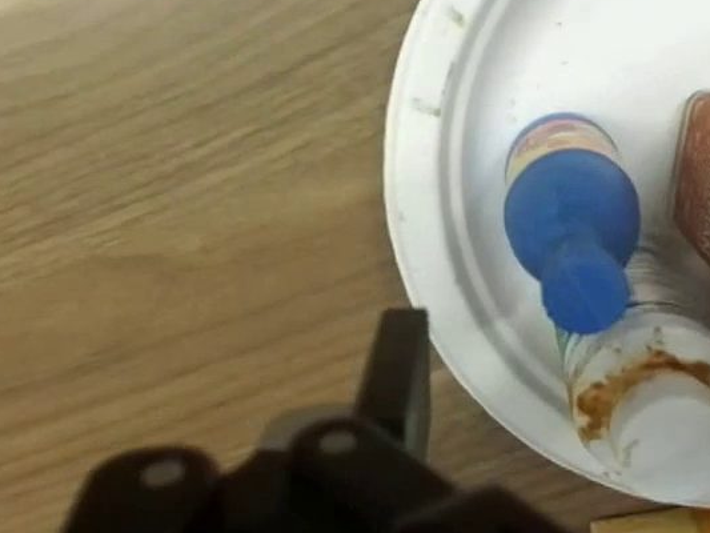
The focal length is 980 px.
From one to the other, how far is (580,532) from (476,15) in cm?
17.9

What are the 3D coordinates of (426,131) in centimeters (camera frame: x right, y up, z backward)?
(2.0, 3.8, -27.0)

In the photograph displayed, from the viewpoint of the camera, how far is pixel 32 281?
32.2 cm

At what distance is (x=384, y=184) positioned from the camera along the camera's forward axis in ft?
0.97

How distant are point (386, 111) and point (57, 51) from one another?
0.314ft

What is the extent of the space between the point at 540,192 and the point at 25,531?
0.738ft

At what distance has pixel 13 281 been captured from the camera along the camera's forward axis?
0.32 metres

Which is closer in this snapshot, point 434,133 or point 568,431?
point 434,133

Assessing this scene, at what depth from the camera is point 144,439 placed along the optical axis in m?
0.34

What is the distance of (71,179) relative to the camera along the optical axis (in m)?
0.31

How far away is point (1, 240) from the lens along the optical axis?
0.32m

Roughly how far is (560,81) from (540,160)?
0.171 ft

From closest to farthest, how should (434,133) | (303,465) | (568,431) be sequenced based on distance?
(303,465)
(434,133)
(568,431)

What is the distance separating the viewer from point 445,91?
0.871 ft

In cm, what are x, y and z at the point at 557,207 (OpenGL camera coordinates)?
(4.5, 1.3, -21.5)

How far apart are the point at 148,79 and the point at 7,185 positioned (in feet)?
0.18

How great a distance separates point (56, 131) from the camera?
0.30m

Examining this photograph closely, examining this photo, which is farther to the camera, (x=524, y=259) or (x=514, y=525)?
(x=524, y=259)

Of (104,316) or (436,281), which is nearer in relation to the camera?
(436,281)

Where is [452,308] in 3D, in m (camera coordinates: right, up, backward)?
(0.029, -0.012, -0.286)

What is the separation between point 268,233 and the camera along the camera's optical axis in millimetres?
306

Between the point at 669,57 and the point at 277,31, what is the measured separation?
0.11 metres

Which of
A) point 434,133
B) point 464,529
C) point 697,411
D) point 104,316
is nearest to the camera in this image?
point 464,529
